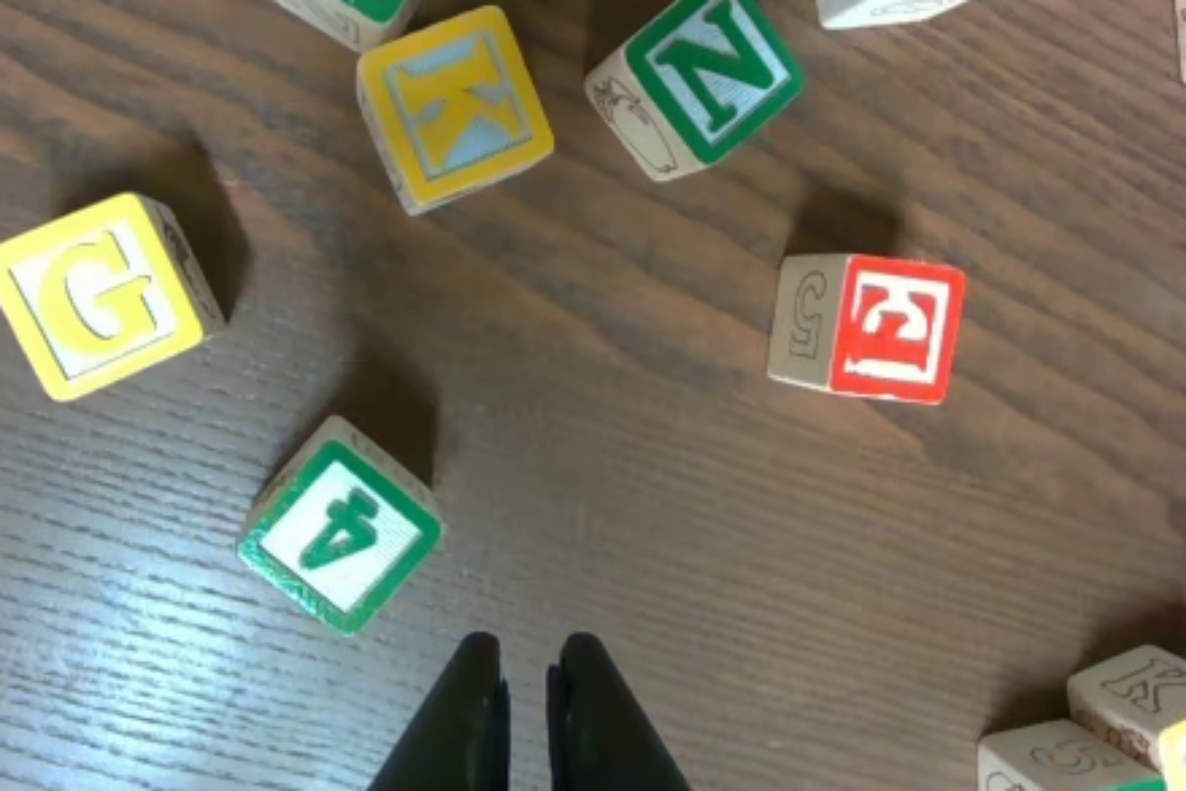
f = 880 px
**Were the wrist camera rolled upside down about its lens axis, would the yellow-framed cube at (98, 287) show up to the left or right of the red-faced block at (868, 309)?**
Right.

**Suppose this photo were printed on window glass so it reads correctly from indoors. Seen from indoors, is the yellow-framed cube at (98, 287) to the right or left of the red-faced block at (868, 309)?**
Left.

